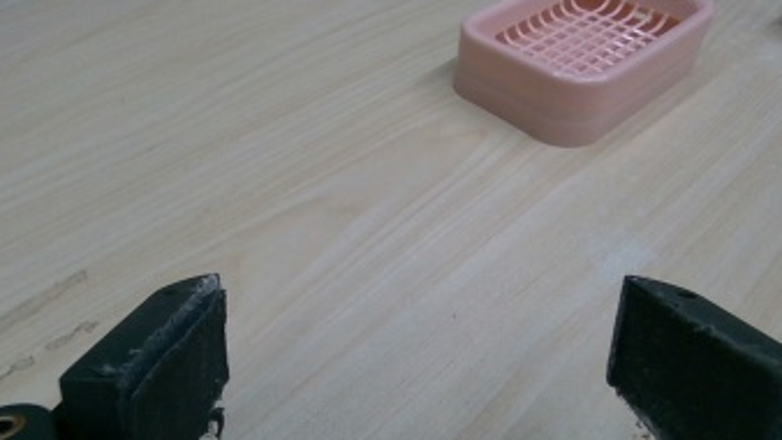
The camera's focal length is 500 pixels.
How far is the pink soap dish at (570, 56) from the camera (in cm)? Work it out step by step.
True size ~ 12.8 cm
Edge pixels: (456, 69), (690, 69)
Size in the image = 690 - 456 = 234 px
Distance = focal length * true size / size in the image = 500 * 12.8 / 234 = 27.4 cm
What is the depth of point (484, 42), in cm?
24.3
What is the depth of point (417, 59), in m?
0.297
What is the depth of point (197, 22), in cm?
33.4
